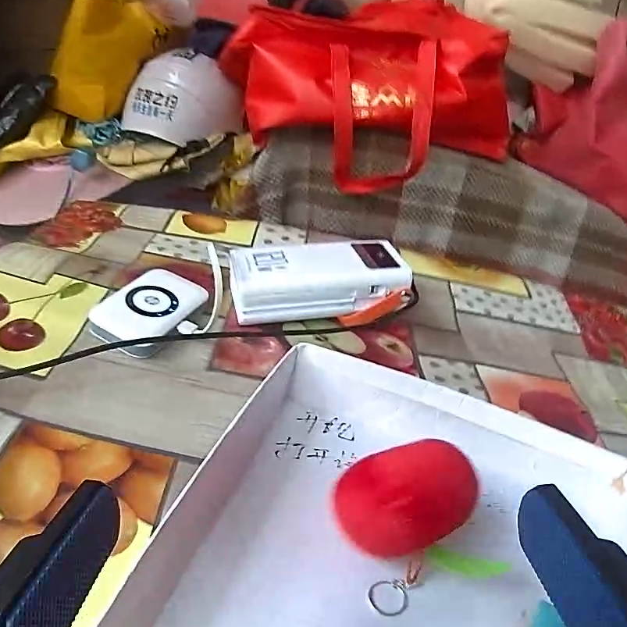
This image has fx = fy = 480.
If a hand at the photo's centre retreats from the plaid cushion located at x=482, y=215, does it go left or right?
left
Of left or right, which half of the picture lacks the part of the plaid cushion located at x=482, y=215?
left
